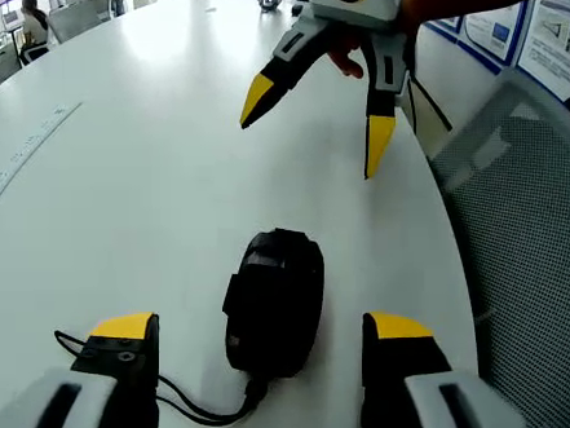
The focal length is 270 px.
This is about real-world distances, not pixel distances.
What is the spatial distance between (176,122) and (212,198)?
0.153 m

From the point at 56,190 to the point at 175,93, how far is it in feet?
0.806

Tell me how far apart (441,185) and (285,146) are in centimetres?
22.1

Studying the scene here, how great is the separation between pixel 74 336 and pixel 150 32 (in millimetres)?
902

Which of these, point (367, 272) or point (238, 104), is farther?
point (238, 104)

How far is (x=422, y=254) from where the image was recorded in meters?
0.242

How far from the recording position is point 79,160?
0.270m

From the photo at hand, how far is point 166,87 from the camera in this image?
40.2 cm

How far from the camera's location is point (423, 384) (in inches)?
2.33

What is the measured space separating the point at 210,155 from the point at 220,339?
0.658 feet

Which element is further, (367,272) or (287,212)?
(287,212)

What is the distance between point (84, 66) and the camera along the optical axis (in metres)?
0.479

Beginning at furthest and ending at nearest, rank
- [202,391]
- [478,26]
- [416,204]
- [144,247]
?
[478,26] > [416,204] > [144,247] > [202,391]

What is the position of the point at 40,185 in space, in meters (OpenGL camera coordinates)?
(-0.302, 0.028, -0.237)

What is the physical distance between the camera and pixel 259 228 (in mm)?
243

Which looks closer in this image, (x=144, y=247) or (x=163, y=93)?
(x=144, y=247)

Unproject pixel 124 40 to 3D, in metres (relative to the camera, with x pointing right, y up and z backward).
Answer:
(-0.502, 0.536, -0.620)

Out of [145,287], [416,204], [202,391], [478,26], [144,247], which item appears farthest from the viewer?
[478,26]

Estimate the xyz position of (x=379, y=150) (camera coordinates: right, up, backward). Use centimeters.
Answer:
(7.4, 4.8, -20.0)

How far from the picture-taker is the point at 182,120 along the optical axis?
0.337 meters

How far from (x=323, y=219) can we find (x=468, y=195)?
0.199m

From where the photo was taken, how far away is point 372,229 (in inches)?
10.05

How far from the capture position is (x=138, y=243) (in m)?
0.216
